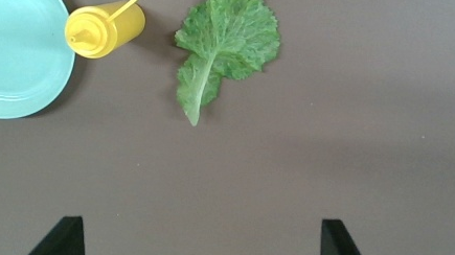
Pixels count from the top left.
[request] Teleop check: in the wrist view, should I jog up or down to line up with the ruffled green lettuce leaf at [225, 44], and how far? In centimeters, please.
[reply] up 6.6
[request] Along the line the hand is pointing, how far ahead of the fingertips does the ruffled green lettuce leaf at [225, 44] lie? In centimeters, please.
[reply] 33.1
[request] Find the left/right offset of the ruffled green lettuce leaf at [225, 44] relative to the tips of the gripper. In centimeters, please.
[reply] right 0.5
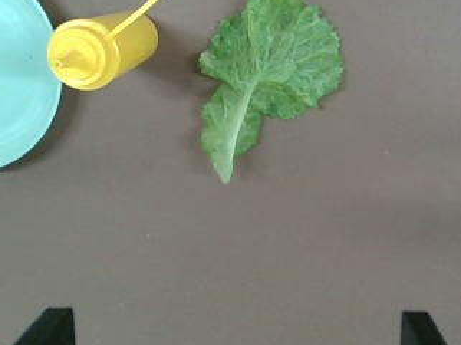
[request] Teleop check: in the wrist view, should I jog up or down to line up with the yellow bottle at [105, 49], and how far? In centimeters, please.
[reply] up 8.3
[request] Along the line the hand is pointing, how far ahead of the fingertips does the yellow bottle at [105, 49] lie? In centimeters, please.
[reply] 20.5
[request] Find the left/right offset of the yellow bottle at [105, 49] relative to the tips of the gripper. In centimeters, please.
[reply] left 9.9
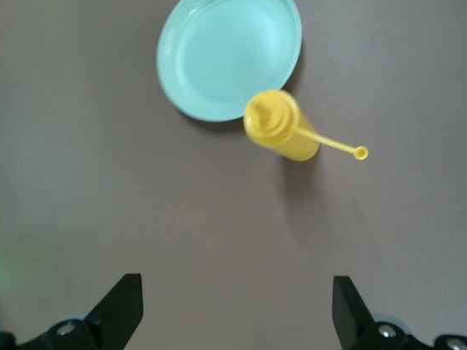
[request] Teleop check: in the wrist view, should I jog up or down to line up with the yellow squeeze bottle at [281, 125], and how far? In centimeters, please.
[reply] up 7.9
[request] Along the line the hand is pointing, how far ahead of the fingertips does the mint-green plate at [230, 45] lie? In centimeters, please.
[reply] 29.7
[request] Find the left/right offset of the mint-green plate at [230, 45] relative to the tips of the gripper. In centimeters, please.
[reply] left 2.9
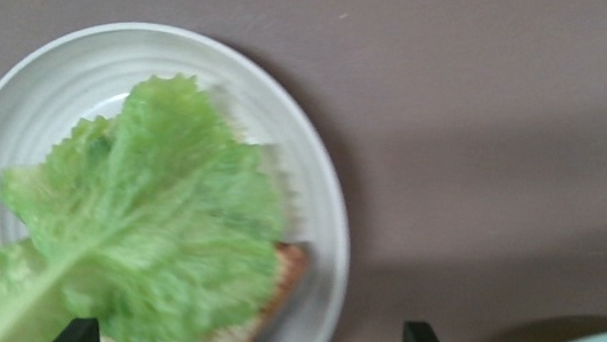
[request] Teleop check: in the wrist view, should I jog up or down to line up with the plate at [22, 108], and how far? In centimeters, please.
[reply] up 6.6
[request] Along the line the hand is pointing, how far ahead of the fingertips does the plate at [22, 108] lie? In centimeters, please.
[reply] 10.7
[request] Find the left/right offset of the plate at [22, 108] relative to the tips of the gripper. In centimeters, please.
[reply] left 12.5
